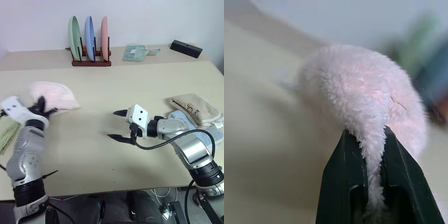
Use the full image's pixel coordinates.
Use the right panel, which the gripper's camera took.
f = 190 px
[request] Is the surface at (396, 109) farther from the camera than the surface at (362, 99), or is it the other way around?
A) the surface at (362, 99)
B) the surface at (396, 109)
[reply] B) the surface at (396, 109)
[request] What depth does the camera see the surface at (372, 89) at?
A) 2.0 inches
B) 6.1 inches
C) 1.2 inches
D) 3.5 inches
[reply] D) 3.5 inches
[request] Does the surface at (394, 134) lie farther from the camera than the surface at (389, 70)?
A) Yes
B) No
[reply] B) No
[request] Give me the depth of the pink towel seen at (359, 91).
A) 3.4 inches
B) 7.3 inches
[reply] A) 3.4 inches
